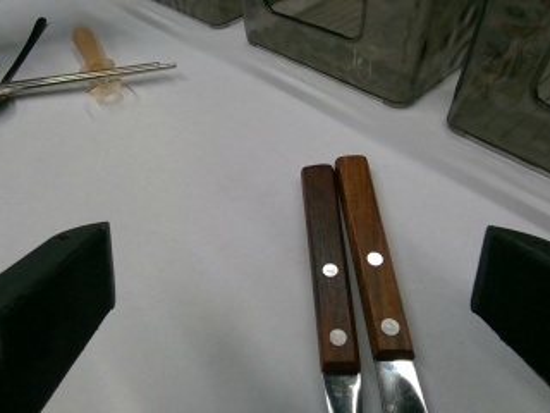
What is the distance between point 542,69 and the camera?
15.7cm

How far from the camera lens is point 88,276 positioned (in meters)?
0.07

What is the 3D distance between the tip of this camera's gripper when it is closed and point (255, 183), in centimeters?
8.3

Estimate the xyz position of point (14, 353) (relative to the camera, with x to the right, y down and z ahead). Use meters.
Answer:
(-0.040, 0.023, 0.055)

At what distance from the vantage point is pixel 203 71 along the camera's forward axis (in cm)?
27.3

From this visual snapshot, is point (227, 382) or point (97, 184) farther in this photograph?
point (97, 184)

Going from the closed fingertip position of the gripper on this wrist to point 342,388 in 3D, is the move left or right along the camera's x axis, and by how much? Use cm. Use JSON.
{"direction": "right", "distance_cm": 2.0}

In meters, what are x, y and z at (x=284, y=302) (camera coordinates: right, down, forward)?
(0.004, 0.038, 0.148)

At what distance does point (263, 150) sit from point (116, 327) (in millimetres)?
116

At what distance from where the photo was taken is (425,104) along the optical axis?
0.22 metres

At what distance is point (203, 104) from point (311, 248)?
0.459ft

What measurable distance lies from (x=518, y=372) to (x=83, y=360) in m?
0.15

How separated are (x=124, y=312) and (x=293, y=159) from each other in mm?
112

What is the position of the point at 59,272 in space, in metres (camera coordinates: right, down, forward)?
(-0.039, 0.012, 0.065)

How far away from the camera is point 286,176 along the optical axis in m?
0.19

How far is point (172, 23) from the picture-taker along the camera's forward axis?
33.7 cm

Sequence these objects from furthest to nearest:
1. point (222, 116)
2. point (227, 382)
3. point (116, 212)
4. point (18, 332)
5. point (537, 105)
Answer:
1. point (222, 116)
2. point (116, 212)
3. point (537, 105)
4. point (227, 382)
5. point (18, 332)

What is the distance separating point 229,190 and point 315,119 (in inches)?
2.80

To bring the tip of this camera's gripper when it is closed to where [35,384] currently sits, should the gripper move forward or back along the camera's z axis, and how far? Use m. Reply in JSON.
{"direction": "back", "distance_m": 0.053}

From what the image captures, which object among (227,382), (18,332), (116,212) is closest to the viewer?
(18,332)

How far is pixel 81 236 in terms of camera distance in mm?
76

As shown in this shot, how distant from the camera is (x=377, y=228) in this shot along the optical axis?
0.15 meters

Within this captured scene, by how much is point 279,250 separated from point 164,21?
0.919ft

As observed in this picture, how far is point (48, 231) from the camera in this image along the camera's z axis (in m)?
0.18

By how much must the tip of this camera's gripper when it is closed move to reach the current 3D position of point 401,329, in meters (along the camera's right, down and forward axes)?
(0.040, 0.035, 0.015)

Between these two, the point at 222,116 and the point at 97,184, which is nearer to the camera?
the point at 97,184

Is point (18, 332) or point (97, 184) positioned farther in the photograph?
point (97, 184)
